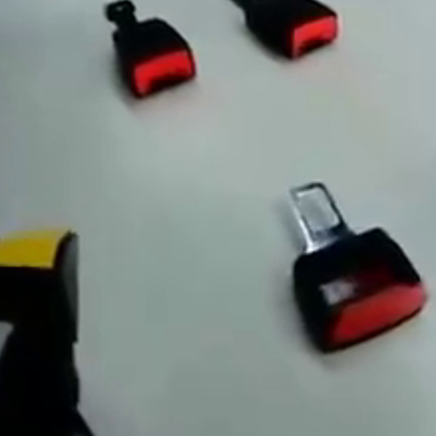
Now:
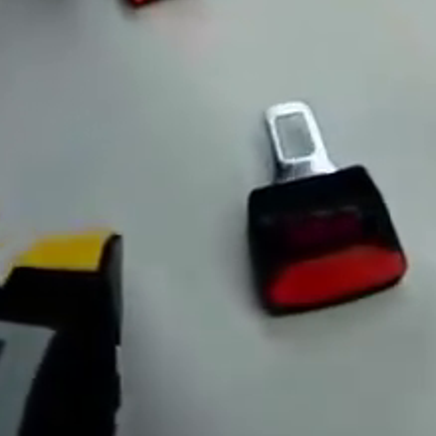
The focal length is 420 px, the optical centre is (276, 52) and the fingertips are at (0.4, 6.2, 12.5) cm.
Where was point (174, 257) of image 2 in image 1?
[230, 318]
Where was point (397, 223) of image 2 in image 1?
[414, 266]
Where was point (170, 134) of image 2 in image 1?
[199, 216]
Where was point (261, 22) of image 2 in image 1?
[259, 113]
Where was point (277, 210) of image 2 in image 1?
[321, 268]
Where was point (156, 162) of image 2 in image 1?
[192, 241]
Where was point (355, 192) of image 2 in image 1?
[380, 246]
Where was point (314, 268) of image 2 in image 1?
[356, 309]
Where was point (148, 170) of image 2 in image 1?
[186, 248]
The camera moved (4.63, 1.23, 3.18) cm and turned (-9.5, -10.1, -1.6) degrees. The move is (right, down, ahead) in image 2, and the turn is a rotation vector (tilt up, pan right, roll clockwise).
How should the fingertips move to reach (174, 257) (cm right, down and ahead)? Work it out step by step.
Same point in image 1: (230, 318)
Lens distortion: significant, but it mostly cancels in the depth
Without the rotation = (230, 318) rotated by (9.5, 10.1, 1.6) degrees = (299, 228)
Parallax in x = 299 - 174 = 125 px
Pixels from centre = 299 - 276 = 23 px
Depth = (focal length · move right - pixels from centre · move ahead) / parallax = (420 · 4.63 - 23 · 3.18) / 125 = (1944.6 - 73.14) / 125 = 1871.46 / 125 = 15.0 cm
Right of the camera ≈ -4.1 cm
Down from the camera ≈ 8.2 cm
Offset = (right, down, depth) - fingertips = (-4.1, 8.2, 15.0) - (0.4, 6.2, 12.5) = (-4.5, 2.0, 2.5) cm
Between the fingers? no
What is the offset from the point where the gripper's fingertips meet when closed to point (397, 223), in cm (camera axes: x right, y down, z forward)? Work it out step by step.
Same point in image 1: (414, 266)
Lens distortion: too large to triangulate
Estimated depth ≈ 15.1 cm
Right of the camera ≈ 4.7 cm
Down from the camera ≈ 6.7 cm
Offset = (right, down, depth) - fingertips = (4.7, 6.7, 15.1) - (0.4, 6.2, 12.5) = (4.3, 0.5, 2.6) cm
Between the fingers? no
